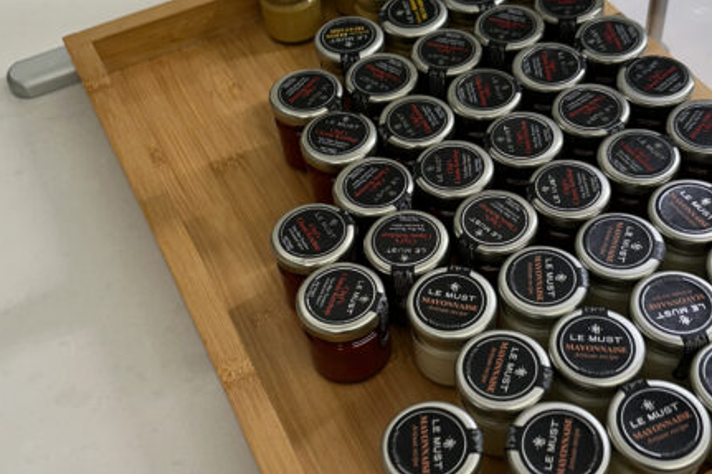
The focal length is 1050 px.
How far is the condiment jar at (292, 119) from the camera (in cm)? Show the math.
Endpoints: (303, 69), (303, 170)
True size ~ 6.9 cm
Apparent size = 170 - 69 = 101 px
Depth = focal length * true size / apparent size = 1050 * 6.9 / 101 = 71.7 cm
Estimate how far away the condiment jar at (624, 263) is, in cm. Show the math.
Endpoints: (622, 212), (623, 314)
True size ~ 5.8 cm
Apparent size = sqrt((623 - 622)**2 + (314 - 212)**2) = 102 px
Depth = focal length * true size / apparent size = 1050 * 5.8 / 102 = 59.7 cm
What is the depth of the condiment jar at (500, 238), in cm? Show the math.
Endpoints: (492, 190), (492, 277)
True size ~ 5.0 cm
Apparent size = 277 - 190 = 87 px
Depth = focal length * true size / apparent size = 1050 * 5.0 / 87 = 60.3 cm
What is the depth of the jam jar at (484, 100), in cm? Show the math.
Endpoints: (446, 100), (521, 100)
True size ~ 4.9 cm
Apparent size = 521 - 446 = 75 px
Depth = focal length * true size / apparent size = 1050 * 4.9 / 75 = 68.6 cm
